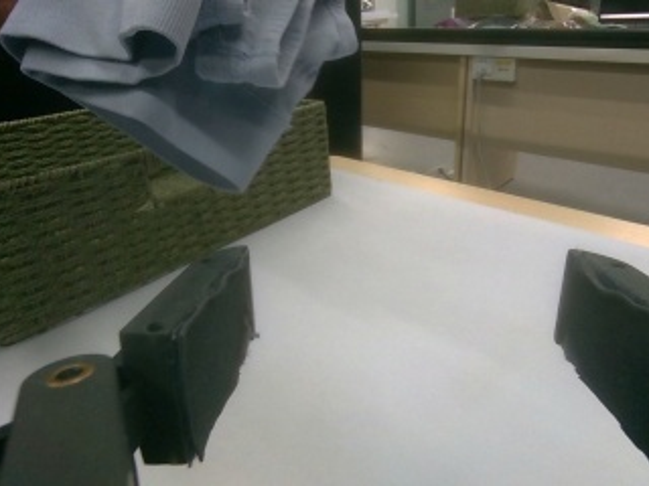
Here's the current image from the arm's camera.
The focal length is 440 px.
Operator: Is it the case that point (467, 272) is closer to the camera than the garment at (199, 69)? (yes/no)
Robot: no
